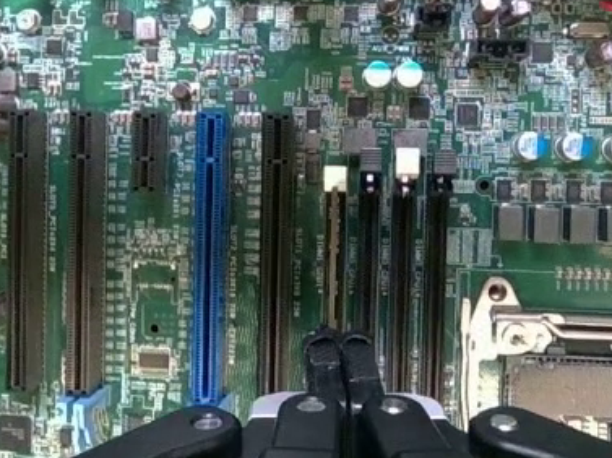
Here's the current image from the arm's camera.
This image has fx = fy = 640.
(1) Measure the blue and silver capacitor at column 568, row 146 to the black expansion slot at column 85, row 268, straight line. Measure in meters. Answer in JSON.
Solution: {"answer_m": 0.151}
